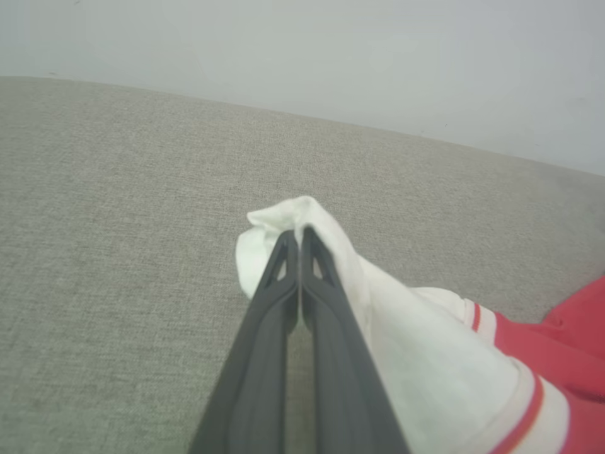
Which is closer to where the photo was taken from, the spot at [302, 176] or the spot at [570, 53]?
the spot at [302, 176]

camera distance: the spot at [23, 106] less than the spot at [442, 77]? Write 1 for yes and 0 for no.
1

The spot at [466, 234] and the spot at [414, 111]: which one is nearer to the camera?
the spot at [466, 234]

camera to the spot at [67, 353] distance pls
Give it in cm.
13.1cm

